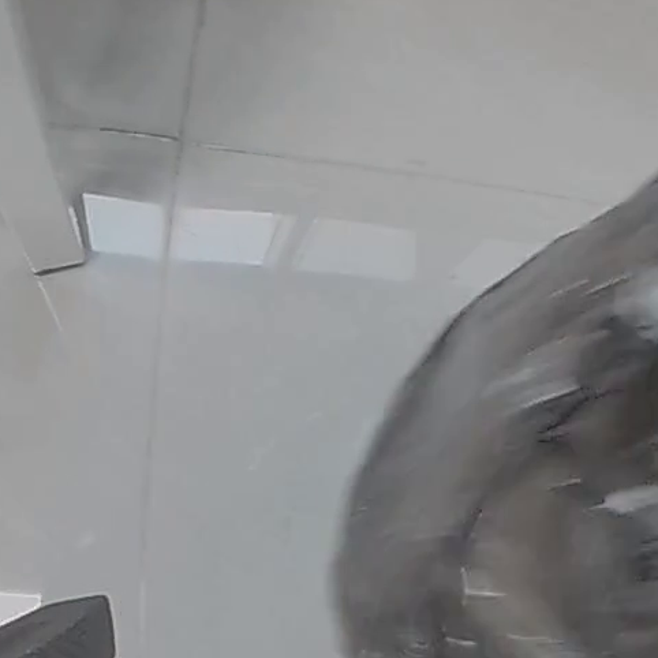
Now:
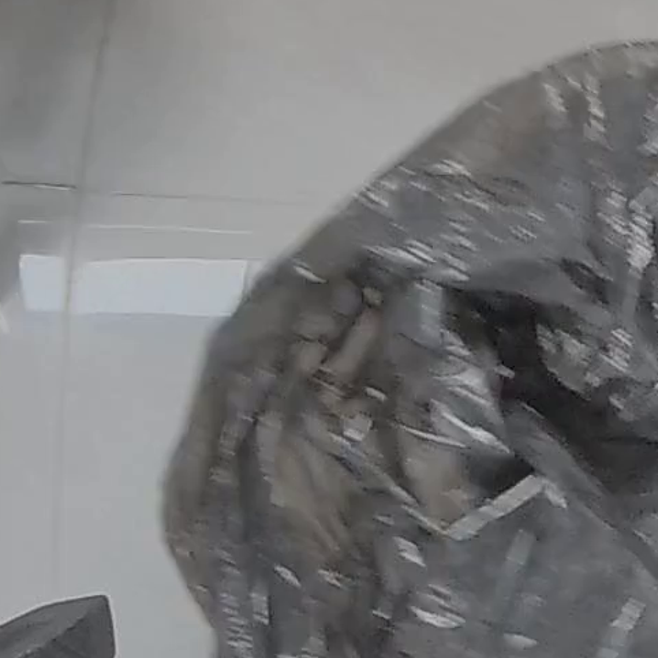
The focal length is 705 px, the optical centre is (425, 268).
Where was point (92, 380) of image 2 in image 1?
[188, 343]
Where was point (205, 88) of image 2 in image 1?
[311, 43]
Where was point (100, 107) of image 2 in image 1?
[201, 55]
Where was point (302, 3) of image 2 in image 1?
out of view
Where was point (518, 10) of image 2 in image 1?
out of view
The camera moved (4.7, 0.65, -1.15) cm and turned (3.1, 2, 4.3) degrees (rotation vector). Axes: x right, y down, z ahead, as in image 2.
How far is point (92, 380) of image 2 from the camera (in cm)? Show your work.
Same point in image 1: (188, 343)
Lens distortion: too large to triangulate
Estimated depth ≈ 33.7 cm
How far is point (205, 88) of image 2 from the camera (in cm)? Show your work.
Same point in image 1: (311, 43)
Lens distortion: too large to triangulate
Estimated depth ≈ 43.3 cm
